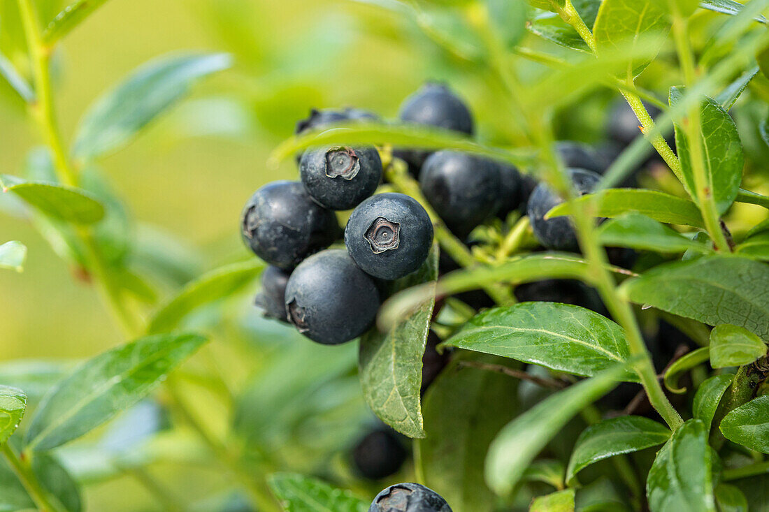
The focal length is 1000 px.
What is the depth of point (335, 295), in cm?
14.7
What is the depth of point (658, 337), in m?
0.181
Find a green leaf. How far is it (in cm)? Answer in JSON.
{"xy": [398, 140], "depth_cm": 11.6}
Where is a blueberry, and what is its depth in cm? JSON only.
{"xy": [286, 224], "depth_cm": 15.4}
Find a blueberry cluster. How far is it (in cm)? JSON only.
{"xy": [314, 227], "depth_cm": 15.6}
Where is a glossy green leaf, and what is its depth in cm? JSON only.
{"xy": [547, 337], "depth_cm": 13.8}
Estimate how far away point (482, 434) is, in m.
0.170
